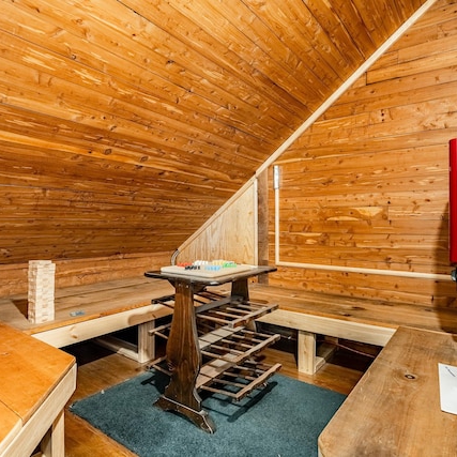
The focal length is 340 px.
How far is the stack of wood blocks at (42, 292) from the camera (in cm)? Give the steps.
Edges: (41, 259), (40, 324)
Physical size ≈ 38.3 cm
Size in pixels = √((41 - 40)² + (324 - 259)²) = 65 px
Distance = focal length × physical size / size in pixels = 340 × 38.3 / 65 = 200.3 cm
